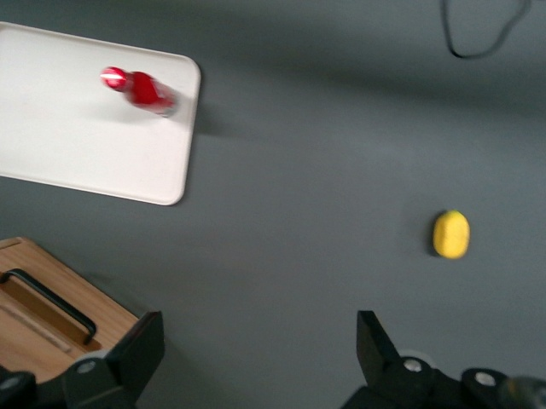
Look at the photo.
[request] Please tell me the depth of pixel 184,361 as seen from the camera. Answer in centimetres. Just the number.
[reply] 65.0
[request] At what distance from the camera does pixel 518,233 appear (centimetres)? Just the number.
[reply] 61.8
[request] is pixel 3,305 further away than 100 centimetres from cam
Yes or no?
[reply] No.
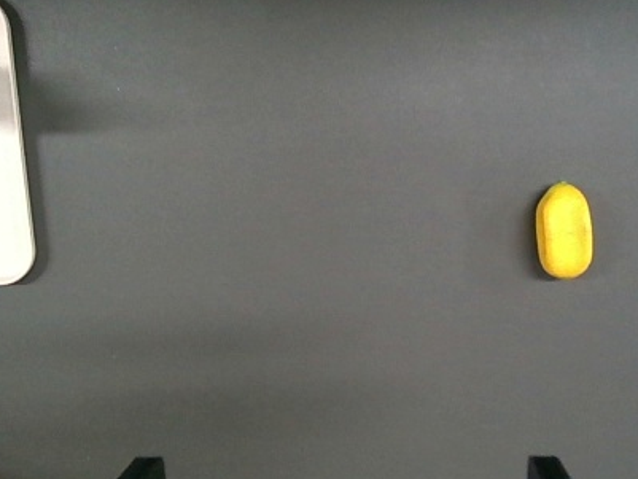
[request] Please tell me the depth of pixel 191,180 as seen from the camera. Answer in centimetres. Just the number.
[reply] 58.7
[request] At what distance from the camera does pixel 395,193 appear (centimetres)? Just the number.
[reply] 57.3
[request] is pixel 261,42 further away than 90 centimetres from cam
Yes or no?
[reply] No.
